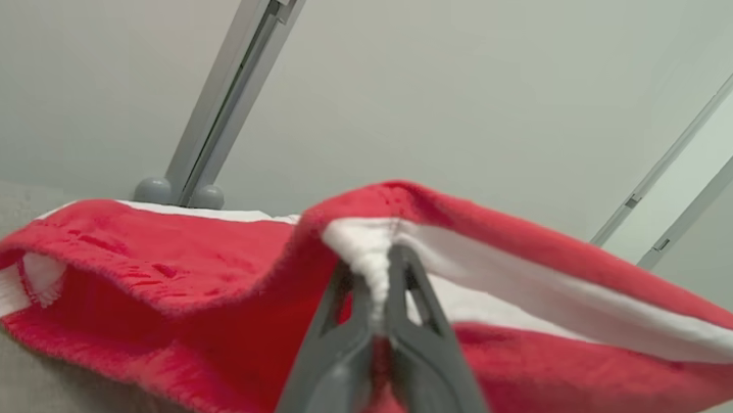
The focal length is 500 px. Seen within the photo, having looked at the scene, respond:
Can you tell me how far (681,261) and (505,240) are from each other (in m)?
1.22

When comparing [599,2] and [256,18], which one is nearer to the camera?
[256,18]

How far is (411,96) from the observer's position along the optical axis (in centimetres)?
72.0

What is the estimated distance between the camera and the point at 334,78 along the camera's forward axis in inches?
25.53

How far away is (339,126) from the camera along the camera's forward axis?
0.69 metres

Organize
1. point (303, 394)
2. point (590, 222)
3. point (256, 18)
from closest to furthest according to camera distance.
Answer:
point (303, 394) < point (256, 18) < point (590, 222)

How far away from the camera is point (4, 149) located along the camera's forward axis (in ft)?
1.66

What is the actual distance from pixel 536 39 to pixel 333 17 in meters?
0.34

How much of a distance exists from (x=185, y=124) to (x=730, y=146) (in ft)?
3.65

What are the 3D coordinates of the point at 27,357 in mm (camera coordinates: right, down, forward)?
(-129, 57, 191)

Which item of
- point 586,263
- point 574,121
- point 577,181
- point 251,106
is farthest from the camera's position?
point 577,181

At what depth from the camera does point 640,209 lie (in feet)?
3.87

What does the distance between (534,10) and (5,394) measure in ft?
2.47

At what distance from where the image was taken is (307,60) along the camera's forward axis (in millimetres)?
619

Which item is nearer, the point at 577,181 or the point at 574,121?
the point at 574,121

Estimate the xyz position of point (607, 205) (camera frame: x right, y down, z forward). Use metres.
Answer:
(0.569, -0.001, 1.156)

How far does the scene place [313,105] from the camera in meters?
0.66

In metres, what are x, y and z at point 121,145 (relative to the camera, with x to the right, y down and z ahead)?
(-0.269, -0.066, 0.564)

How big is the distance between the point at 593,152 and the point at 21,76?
3.090ft

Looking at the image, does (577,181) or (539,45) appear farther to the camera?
(577,181)

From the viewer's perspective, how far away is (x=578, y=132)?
939mm

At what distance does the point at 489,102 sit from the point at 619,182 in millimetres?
511

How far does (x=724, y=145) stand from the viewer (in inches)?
41.97
